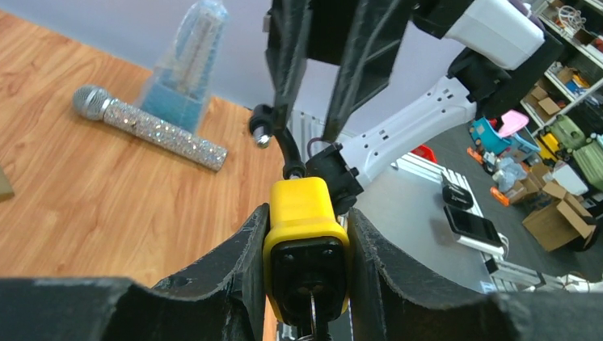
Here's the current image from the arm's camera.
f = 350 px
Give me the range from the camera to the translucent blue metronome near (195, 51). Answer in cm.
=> 52.6 centimetres.
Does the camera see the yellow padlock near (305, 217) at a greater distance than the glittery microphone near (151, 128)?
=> No.
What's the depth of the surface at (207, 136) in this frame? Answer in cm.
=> 63.0 centimetres.
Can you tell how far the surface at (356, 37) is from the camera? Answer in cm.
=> 14.4 centimetres.
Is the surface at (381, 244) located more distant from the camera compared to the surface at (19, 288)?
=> Yes.
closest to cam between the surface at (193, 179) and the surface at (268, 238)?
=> The surface at (268, 238).
